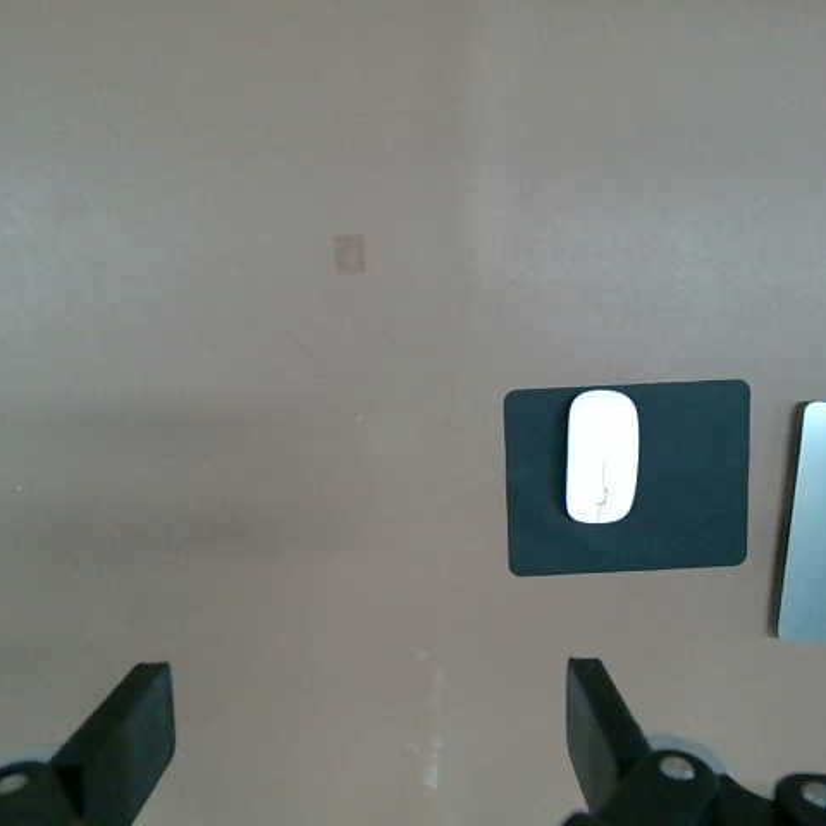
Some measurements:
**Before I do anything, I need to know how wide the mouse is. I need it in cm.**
5.9 centimetres

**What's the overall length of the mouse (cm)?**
11.2 centimetres

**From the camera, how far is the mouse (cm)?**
55.3 centimetres

